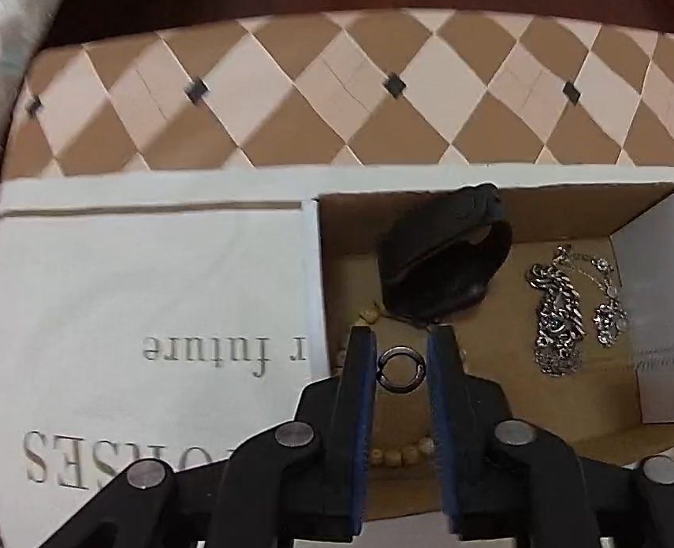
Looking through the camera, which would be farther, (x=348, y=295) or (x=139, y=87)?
(x=139, y=87)

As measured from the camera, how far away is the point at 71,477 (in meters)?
0.217

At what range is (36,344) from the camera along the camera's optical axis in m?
0.233

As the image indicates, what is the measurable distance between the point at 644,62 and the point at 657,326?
0.712 ft

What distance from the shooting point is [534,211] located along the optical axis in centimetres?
21.0

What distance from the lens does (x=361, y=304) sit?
24.2 cm

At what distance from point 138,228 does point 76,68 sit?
0.133m

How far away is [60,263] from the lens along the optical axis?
0.801 feet

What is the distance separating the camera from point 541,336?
0.239 meters

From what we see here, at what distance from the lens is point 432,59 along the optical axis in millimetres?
281

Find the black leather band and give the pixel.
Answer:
[444,253]

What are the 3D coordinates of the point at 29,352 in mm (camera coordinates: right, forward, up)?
(-174, 232, -49)

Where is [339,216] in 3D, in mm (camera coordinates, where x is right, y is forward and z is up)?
(1, 197, 23)

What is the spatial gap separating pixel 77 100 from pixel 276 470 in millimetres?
287

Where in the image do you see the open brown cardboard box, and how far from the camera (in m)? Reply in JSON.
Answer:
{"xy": [668, 300], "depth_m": 0.204}

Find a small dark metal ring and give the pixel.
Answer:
(400, 369)

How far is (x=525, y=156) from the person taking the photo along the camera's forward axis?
0.874 feet

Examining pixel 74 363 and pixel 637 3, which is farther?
pixel 637 3

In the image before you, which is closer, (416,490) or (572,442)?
(416,490)

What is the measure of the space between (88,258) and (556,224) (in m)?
0.252
